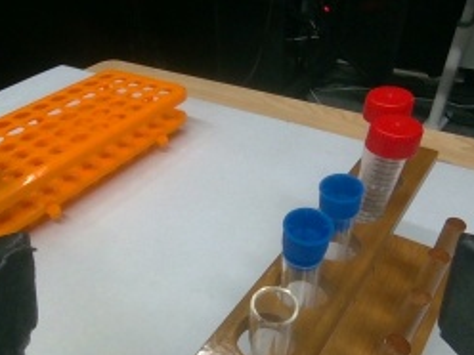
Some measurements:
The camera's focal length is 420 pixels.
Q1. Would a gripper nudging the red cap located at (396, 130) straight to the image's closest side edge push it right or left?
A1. right

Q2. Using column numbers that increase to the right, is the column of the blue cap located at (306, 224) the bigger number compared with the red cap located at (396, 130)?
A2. no

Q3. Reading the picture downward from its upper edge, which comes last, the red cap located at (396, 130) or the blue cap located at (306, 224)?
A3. the blue cap

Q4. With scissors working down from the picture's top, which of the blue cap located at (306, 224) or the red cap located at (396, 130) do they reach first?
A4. the red cap

